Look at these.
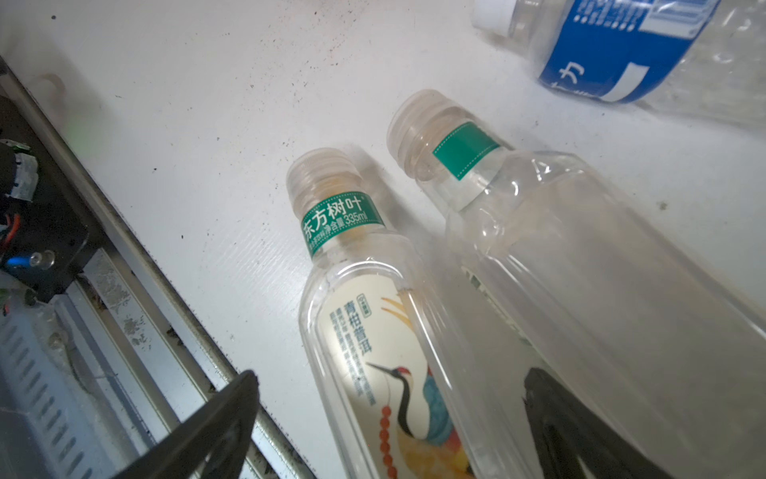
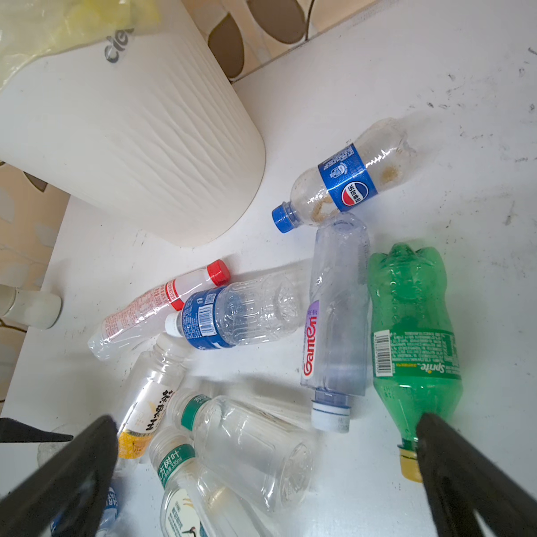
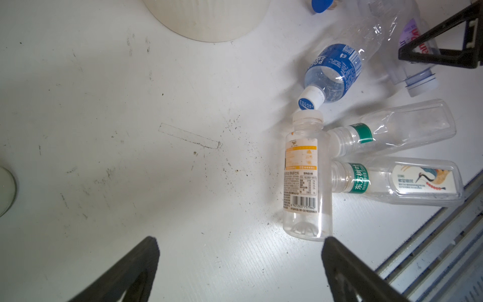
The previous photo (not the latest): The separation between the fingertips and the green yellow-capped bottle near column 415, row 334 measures 16.0cm.
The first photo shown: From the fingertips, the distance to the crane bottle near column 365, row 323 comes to 2.2cm.
